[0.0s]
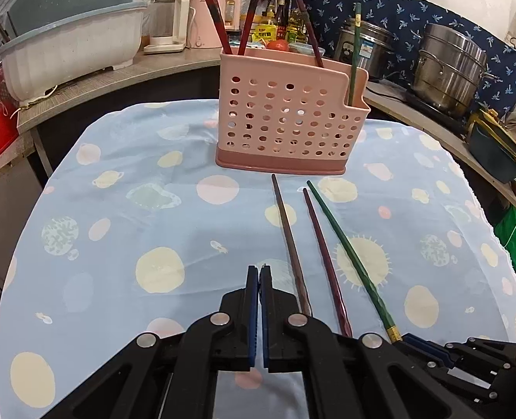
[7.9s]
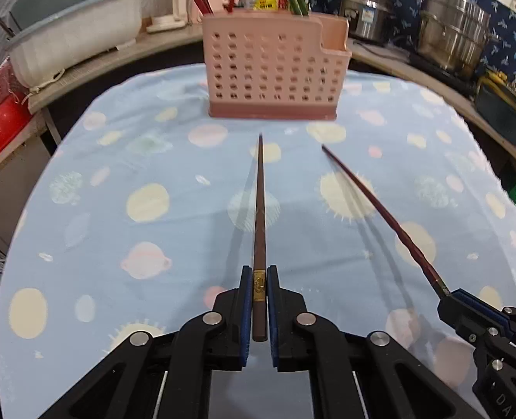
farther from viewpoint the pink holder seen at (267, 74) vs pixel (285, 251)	The pink holder seen at (267, 74)
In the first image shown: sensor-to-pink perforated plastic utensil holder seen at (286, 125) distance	26.3cm
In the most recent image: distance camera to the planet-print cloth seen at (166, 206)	21.4cm
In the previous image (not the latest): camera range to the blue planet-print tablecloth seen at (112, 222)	22.1cm
